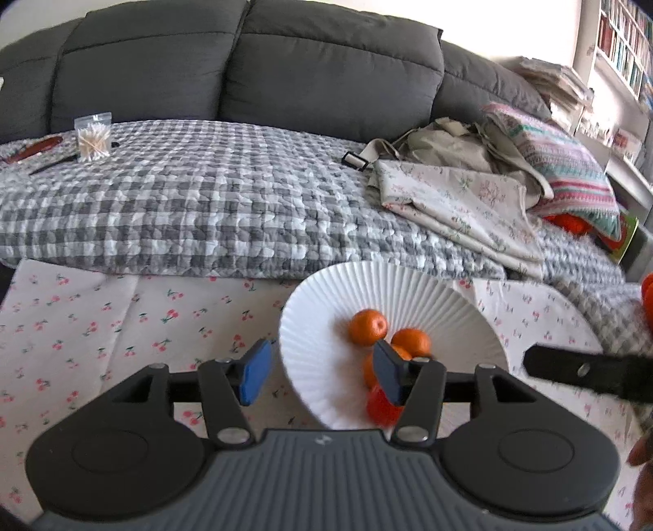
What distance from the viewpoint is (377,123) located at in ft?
2.30

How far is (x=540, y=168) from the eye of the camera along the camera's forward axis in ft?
1.65

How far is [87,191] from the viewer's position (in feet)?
0.94

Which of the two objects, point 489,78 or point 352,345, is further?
point 489,78

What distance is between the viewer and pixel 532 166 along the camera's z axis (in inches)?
20.57

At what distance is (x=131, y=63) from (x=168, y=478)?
923mm

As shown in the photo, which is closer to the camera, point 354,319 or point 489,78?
point 354,319

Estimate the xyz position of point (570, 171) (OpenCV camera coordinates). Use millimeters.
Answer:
(557, -231, 480)

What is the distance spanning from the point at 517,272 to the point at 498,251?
0.05 metres

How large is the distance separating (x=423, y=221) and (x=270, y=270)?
21.4cm

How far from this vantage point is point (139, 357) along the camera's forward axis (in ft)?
0.73

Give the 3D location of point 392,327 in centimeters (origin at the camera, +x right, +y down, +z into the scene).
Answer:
(7.1, 5.3, 29.5)

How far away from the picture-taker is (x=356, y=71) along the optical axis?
65.4cm

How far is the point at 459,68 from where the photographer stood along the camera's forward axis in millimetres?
716

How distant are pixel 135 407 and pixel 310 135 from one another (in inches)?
28.51

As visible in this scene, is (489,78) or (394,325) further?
(489,78)

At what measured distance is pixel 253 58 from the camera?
2.063 ft
